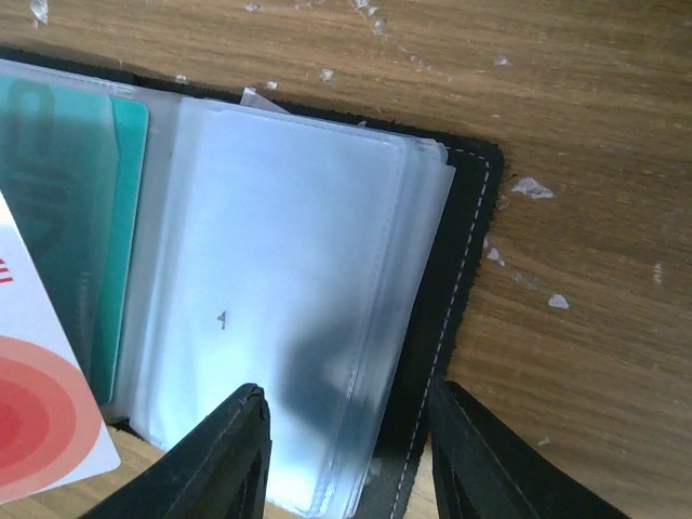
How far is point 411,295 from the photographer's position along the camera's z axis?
9.5cm

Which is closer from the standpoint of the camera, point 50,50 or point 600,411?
point 600,411

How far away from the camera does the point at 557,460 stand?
101 mm

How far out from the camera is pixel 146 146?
110 mm

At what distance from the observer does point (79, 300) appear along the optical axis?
11.7 centimetres

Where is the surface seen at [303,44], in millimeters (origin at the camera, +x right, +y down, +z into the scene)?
(-11, -55, 107)

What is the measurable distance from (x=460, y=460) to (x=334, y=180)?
0.206ft

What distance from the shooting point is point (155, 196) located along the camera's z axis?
11.2cm

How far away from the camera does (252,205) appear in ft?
0.334

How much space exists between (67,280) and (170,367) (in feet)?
0.125

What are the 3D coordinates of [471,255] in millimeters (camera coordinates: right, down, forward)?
(29, -1, 99)

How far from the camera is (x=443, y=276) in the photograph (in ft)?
0.330

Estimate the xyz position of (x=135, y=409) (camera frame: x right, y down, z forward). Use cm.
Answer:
(-6.2, 4.3, 12.3)

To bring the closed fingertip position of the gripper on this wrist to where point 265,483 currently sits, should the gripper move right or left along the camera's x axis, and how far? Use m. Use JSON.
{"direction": "left", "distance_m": 0.019}

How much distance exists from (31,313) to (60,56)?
3.25 inches

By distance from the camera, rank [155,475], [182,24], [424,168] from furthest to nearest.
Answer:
1. [182,24]
2. [424,168]
3. [155,475]

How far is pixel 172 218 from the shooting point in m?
0.111

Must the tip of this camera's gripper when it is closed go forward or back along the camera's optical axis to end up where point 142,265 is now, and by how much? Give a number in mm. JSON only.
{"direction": "forward", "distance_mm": 19}

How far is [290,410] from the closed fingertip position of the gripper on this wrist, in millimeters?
18

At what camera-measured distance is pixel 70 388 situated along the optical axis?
3.92 inches

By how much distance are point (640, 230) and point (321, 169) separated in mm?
72

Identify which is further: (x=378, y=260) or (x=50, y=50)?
(x=50, y=50)

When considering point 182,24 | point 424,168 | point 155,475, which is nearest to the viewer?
point 155,475

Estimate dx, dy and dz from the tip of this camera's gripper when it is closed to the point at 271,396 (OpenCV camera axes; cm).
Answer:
(-1.9, 0.1, 1.0)

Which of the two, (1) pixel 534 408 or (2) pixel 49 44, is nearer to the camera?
(1) pixel 534 408

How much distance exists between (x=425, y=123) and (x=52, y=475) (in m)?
0.126

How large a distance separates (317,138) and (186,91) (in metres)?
0.047
